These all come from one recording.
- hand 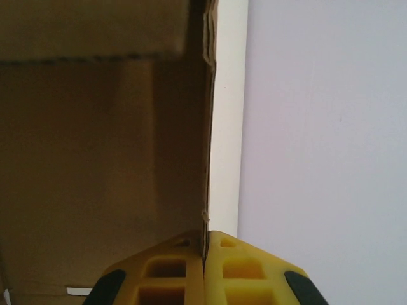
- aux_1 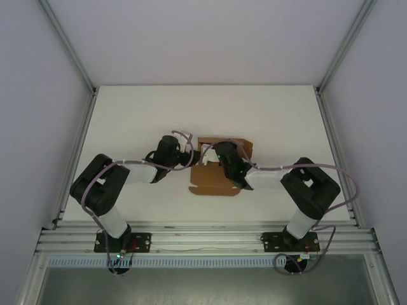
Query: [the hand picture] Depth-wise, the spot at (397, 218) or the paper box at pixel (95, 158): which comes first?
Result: The paper box at pixel (95, 158).
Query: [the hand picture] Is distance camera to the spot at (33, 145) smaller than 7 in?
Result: Yes.
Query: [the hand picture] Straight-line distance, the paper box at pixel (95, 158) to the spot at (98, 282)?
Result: 2.9 in.
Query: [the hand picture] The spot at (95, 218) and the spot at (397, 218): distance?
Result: 20.3 in.
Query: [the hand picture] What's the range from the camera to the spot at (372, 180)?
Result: 17.2 in.
